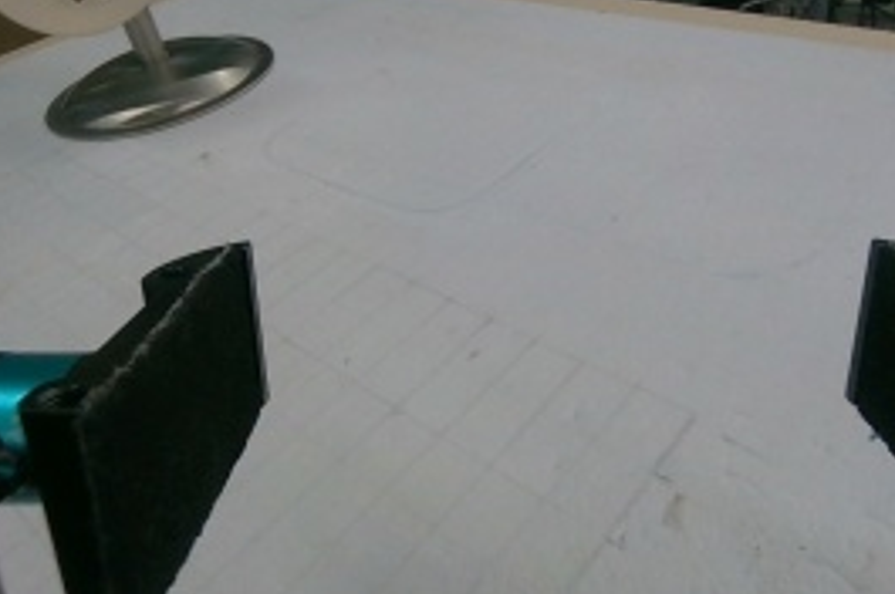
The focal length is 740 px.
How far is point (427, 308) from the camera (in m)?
0.268
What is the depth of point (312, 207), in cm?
33.5
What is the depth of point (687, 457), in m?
0.203
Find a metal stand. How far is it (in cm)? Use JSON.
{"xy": [163, 82], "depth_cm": 46.7}
